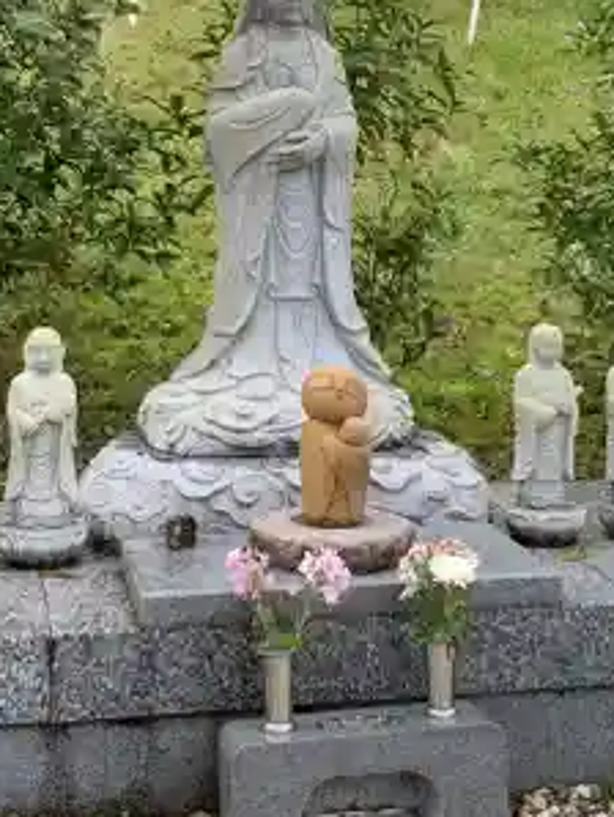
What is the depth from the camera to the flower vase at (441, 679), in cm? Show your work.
Edges: (441, 641), (441, 718)
Real span across the line of sight ~ 19.1 cm
Apparent span = 718 - 641 = 77 px
Focal length ~ 1530 px
Distance = focal length * real span / apparent span = 1530 * 19.1 / 77 = 379.5 cm
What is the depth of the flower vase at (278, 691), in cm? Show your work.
Edges: (276, 649), (276, 735)
Real span across the line of sight ~ 20.9 cm
Apparent span = 735 - 649 = 86 px
Distance = focal length * real span / apparent span = 1530 * 20.9 / 86 = 371.8 cm
